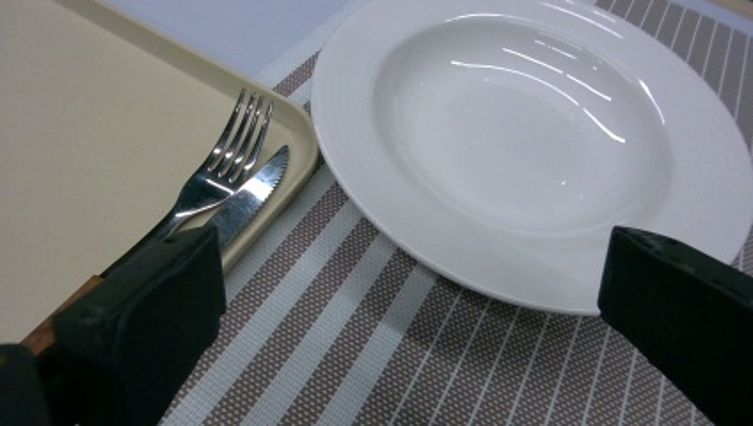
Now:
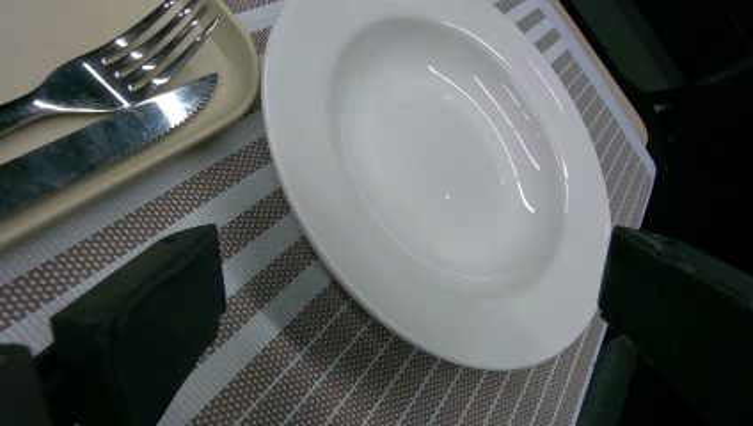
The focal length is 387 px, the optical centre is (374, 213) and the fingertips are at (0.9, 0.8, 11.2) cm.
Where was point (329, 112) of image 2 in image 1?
[378, 135]
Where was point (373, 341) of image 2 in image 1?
[497, 323]
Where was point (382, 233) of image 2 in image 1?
[464, 218]
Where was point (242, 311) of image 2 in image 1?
[365, 325]
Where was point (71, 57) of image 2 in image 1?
[190, 175]
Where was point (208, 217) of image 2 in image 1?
[314, 257]
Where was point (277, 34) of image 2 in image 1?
[316, 92]
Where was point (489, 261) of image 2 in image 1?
[593, 207]
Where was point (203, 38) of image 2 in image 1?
[266, 121]
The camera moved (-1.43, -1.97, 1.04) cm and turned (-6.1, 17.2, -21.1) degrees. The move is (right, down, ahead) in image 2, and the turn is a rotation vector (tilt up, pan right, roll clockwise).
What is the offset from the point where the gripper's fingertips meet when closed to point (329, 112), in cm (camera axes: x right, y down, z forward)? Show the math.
Match in image 1: (378, 135)
Lens distortion: small
Without the rotation = (378, 135) rotated by (6.1, -17.2, 21.1) degrees = (298, 74)
Disparity in y = 74 − 112 = -38 px
Pixels from centre = 74 − 213 = -139 px
Depth = (focal length × move down − pixels from centre × move ahead) / disparity = (387 × (-1.97) − (-139) × 1.04) / (-38) = (-762.39 − (-144.56)) / (-38) = -617.83 / (-38) = 16.3 cm
Right of the camera = (x − centre x) × depth / focal length = (329 − 374) × 16.3 / 387 = -1.9 cm
Down from the camera = (y − centre y) × depth / focal length = (112 − 213) × 16.3 / 387 = -4.3 cm
From the fingertips = (right, down, depth) − fingertips = (-1.9, -4.3, 16.3) − (0.9, 0.8, 11.2) = (-2.8, -5.1, 5.1) cm
Is that point where the fingertips would close? no
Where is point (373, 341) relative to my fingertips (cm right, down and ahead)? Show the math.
Match in image 1: (497, 323)
Lens distortion: small
Without the rotation = (497, 323) rotated by (6.1, -17.2, 21.1) degrees = (341, 291)
Disparity in y = 291 − 341 = -50 px
Pixels from centre = 291 − 213 = 78 px
Depth = (focal length × move down − pixels from centre × move ahead) / disparity = (387 × (-1.97) − 78 × 1.04) / (-50) = (-762.39 − 81.12) / (-50) = -843.51 / (-50) = 16.9 cm
Right of the camera = (x − centre x) × depth / focal length = (373 − 374) × 16.9 / 387 = 0.0 cm
Down from the camera = (y − centre y) × depth / focal length = (341 − 213) × 16.9 / 387 = 5.6 cm
From the fingertips = (right, down, depth) − fingertips = (0.0, 5.6, 16.9) − (0.9, 0.8, 11.2) = (-0.9, 4.8, 5.7) cm
Is that point where the fingertips would close? no
